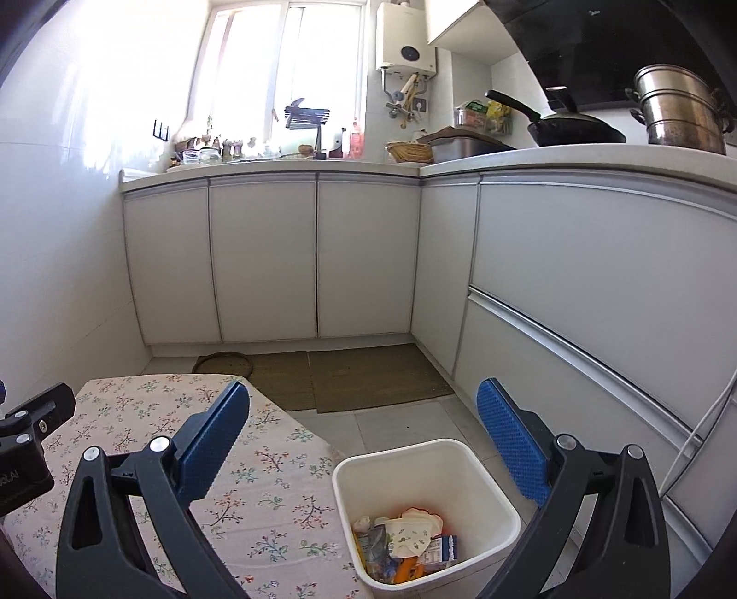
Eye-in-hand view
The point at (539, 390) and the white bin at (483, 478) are 27 centimetres apart.
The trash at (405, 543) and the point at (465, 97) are 177 centimetres apart.
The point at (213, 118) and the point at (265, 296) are 122 centimetres apart.
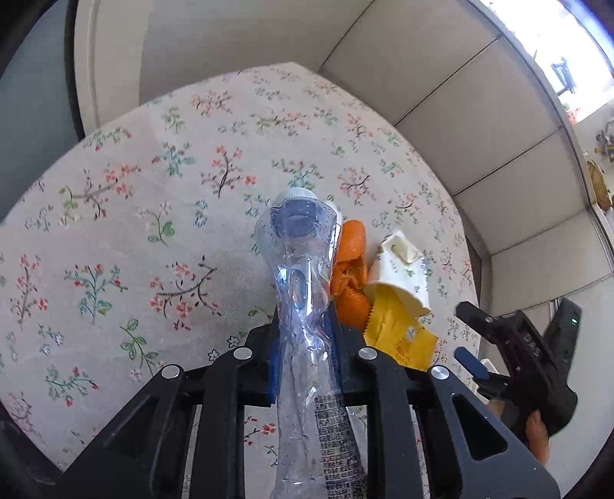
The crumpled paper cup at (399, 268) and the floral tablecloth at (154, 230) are 22 centimetres apart.
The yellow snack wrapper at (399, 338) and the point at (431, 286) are 13 centimetres apart.
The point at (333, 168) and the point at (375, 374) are 24 centimetres apart.
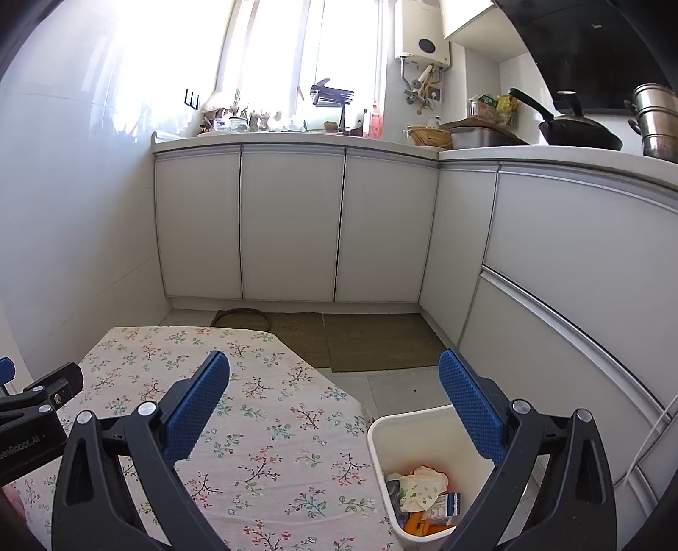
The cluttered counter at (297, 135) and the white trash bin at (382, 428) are 94 centimetres apart.
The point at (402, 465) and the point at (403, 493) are 7 centimetres apart.
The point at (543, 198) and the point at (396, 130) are 118 centimetres apart.
